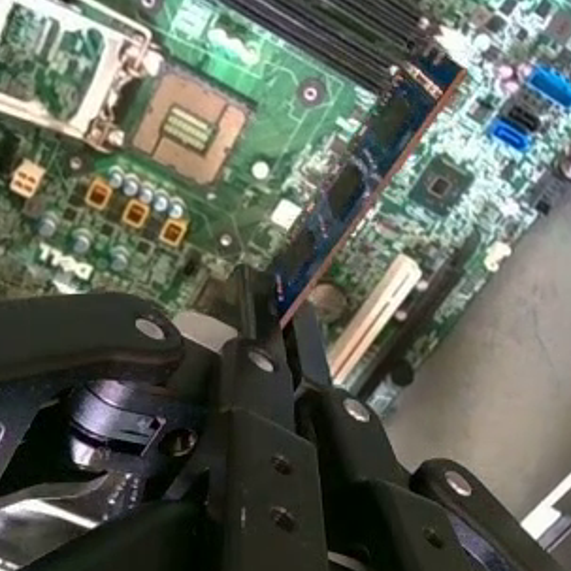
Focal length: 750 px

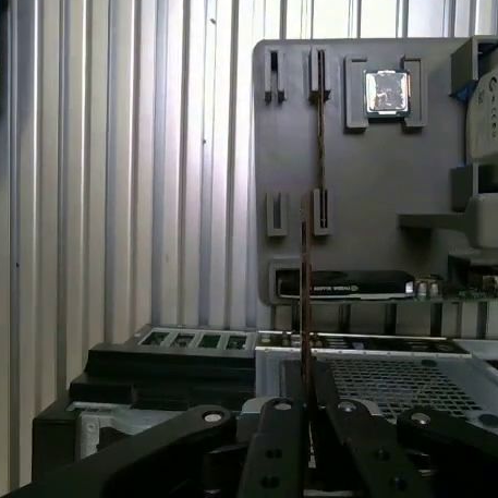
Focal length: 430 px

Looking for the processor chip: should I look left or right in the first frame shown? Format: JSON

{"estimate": "left"}

